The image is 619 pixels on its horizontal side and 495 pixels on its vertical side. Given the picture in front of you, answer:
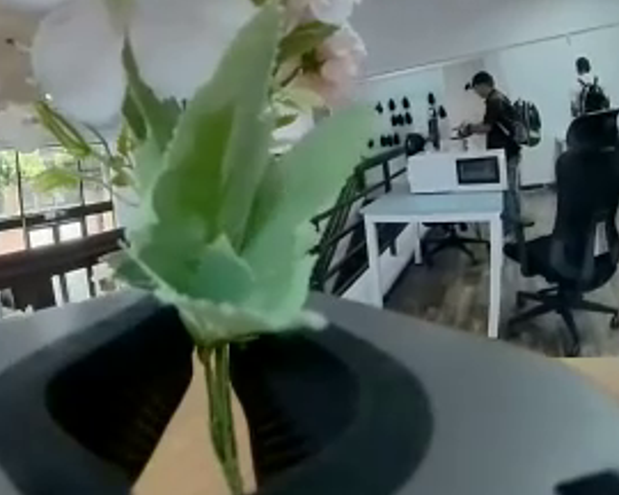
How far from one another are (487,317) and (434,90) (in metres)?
5.401

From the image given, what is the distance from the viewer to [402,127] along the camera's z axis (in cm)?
687.1

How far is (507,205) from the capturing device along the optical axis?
1.893m

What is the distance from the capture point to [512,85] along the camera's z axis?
14.875 ft

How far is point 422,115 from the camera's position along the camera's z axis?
657.7cm

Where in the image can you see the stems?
(221,415)

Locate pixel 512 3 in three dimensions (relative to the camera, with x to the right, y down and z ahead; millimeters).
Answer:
(3163, -3111, 4038)

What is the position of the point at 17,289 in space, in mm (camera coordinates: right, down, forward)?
(-662, 156, 666)

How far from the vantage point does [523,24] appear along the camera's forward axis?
13.427 ft

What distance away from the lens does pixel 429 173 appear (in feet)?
7.457

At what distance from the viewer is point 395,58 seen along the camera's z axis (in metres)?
5.351

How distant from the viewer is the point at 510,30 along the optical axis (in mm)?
4258
